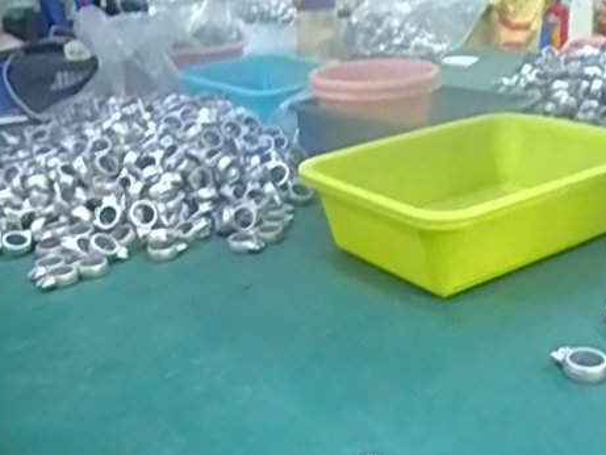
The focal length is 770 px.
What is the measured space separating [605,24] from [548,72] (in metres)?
0.48

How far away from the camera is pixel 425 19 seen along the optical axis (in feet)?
4.85

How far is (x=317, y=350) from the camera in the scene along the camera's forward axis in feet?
1.69

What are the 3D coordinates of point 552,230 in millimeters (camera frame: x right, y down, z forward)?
(190, 3, 588)

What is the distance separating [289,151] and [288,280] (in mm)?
297

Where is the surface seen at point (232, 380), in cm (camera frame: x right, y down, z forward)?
(-4.4, 9.5, 48.1)

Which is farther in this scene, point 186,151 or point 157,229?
point 186,151

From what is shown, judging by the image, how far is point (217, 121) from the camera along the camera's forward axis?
864mm

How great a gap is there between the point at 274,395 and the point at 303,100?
53.1cm

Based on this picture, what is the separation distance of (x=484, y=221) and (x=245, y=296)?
7.58 inches

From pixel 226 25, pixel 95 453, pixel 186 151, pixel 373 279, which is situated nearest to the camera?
pixel 95 453

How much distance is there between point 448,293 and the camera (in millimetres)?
572

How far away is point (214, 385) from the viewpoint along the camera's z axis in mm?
477

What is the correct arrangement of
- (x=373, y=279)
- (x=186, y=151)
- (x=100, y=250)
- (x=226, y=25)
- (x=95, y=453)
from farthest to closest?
(x=226, y=25)
(x=186, y=151)
(x=100, y=250)
(x=373, y=279)
(x=95, y=453)

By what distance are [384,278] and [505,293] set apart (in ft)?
0.31

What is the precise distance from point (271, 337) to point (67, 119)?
2.111 feet

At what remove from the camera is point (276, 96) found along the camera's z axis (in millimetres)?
1001

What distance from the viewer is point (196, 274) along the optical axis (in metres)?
0.64

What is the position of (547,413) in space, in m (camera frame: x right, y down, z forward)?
(0.136, 0.104, 0.430)

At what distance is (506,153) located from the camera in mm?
753

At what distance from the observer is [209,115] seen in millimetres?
866

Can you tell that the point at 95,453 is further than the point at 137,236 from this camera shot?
No

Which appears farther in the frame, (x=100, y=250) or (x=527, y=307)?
(x=100, y=250)
